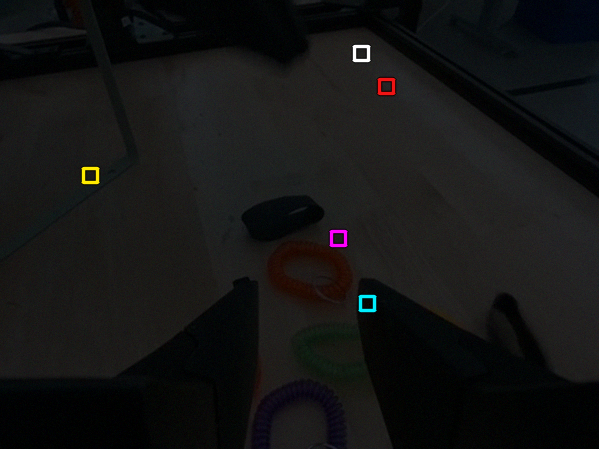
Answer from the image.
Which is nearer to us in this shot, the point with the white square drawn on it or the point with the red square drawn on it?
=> point with the red square drawn on it
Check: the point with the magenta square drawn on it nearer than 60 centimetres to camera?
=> Yes
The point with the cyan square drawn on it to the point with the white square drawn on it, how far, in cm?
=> 50.6
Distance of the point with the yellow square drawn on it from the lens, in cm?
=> 34.3
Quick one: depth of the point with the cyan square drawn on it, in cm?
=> 9.7
